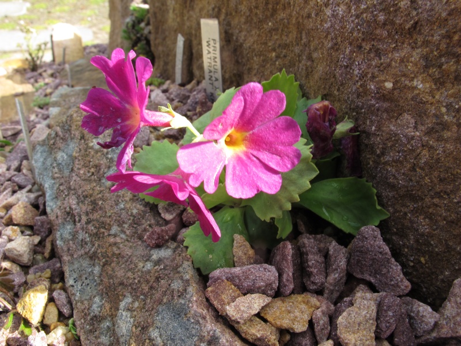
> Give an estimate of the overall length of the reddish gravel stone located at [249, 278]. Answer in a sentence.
Tip to tip, the reddish gravel stone located at [249, 278] measures about 1.8 cm.
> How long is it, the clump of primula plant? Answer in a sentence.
The estimate for the length of the clump of primula plant is 8.1 cm.
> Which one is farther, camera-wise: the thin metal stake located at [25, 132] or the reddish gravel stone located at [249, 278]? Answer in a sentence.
Ranking the thin metal stake located at [25, 132] and the reddish gravel stone located at [249, 278] by depth, the farther comes out as the thin metal stake.
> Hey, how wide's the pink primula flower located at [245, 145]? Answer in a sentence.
From the image, the width of the pink primula flower located at [245, 145] is estimated at 2.8 cm.
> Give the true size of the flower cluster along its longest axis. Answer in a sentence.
Lengthwise, the flower cluster comes in at around 5.2 cm.
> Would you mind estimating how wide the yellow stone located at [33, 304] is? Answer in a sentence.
From the image, the width of the yellow stone located at [33, 304] is estimated at 0.8 cm.
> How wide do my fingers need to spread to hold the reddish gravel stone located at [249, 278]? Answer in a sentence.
Edge to edge, the reddish gravel stone located at [249, 278] spans 0.7 cm.
